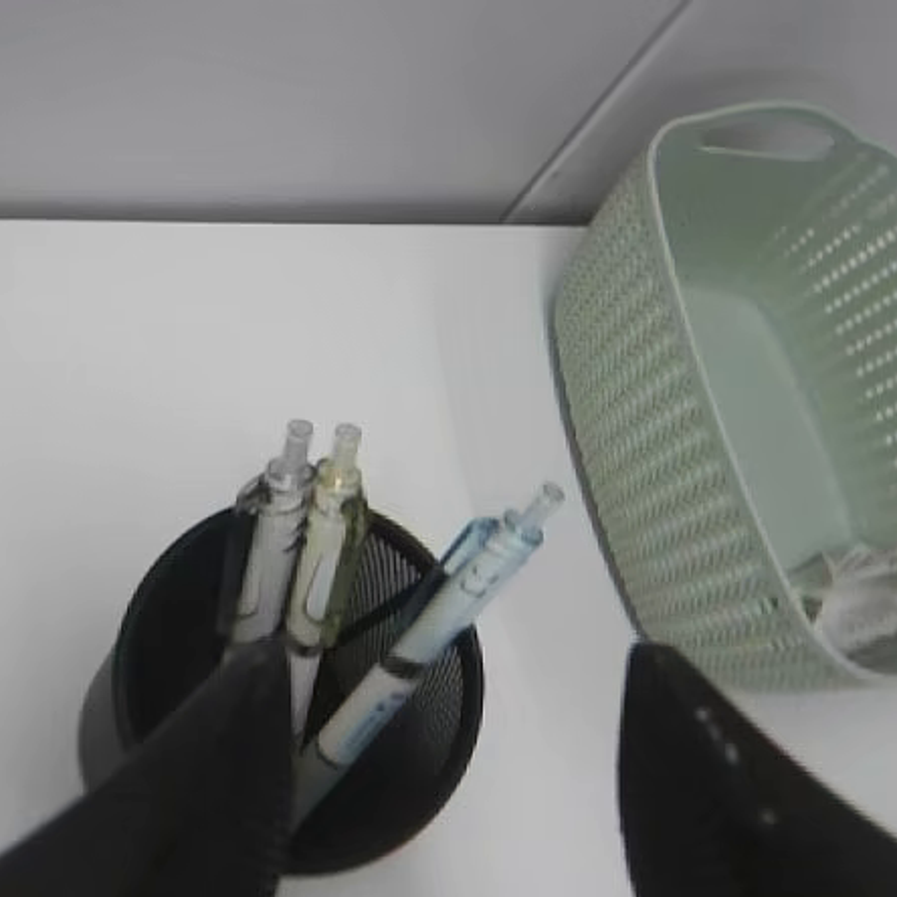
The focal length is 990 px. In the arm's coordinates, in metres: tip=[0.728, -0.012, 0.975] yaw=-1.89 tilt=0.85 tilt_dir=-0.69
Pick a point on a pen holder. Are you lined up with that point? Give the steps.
Pen holder: at (405, 776)
Going straight down, the gripper lands at: (184, 818)
Error right in the image: about 0.038 m
Error up in the image: about 0.006 m
Image right, in the arm's axes = (cos(yaw), sin(yaw)) = (cos(-1.89), sin(-1.89)) = (-0.314, -0.949)
Image up, in the arm's axes = (-sin(yaw), cos(yaw)) = (0.949, -0.314)
Move = error right * image right + error up * image up = 0.038 * (-0.314, -0.949) + 0.006 * (0.949, -0.314) = (-0.006, -0.038) m
Target = tip + move = (0.728, -0.012) + (-0.006, -0.038) = (0.722, -0.050) m
Distance to move = sqrt((-0.006)^2 + (-0.038)^2) = 0.038 m
Lined up (within 0.02 m)? 0.038 >= 0.02, so no
